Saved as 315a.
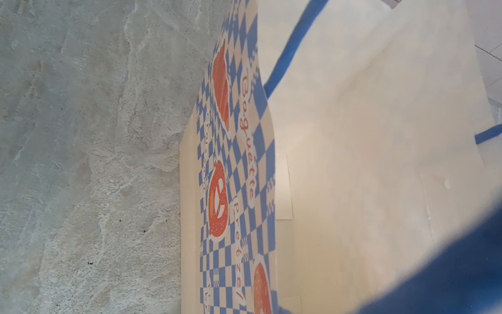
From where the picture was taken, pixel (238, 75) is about 145 mm away.
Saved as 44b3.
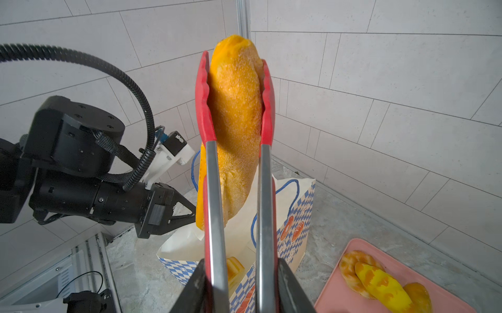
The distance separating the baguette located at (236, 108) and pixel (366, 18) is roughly 499 mm.
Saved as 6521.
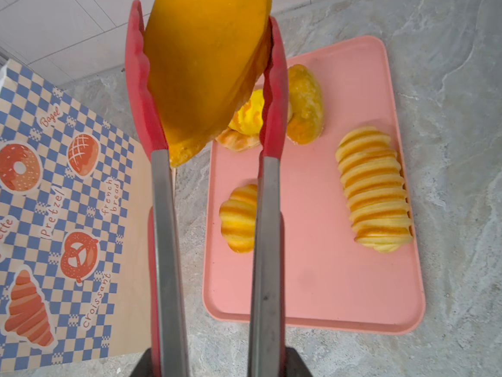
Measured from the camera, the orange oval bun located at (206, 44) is 121 mm away.
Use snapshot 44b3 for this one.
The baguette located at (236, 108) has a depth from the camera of 113 mm.
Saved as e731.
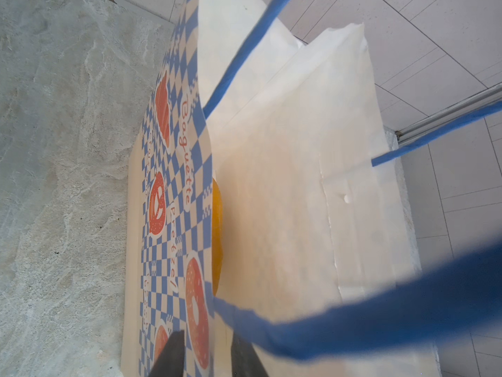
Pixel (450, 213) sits 805 mm from the camera.
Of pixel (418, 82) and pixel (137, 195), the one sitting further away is pixel (418, 82).
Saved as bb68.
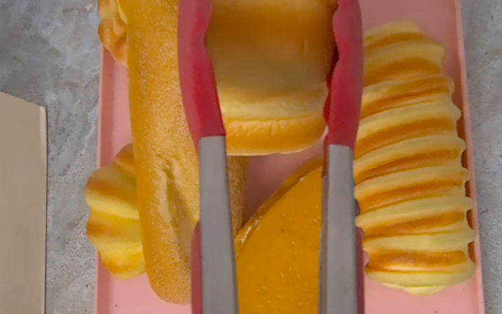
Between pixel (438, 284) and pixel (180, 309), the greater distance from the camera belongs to pixel (180, 309).
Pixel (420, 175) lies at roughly 220 mm from the camera.
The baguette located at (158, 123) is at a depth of 226 mm.
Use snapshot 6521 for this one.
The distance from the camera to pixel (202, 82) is 120 mm.
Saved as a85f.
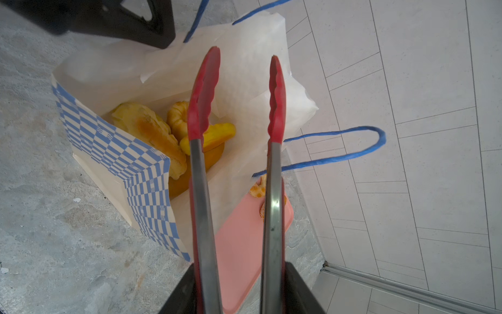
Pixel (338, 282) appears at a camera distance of 775 mm.
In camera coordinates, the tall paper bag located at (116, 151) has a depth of 160 mm.
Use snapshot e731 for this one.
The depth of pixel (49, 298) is 233 mm.
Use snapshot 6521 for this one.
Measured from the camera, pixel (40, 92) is 297 mm away.
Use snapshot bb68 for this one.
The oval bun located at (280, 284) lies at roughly 233 mm from the camera.
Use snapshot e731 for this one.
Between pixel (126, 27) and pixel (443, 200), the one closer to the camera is pixel (126, 27).
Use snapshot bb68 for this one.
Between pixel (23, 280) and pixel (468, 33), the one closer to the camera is pixel (468, 33).
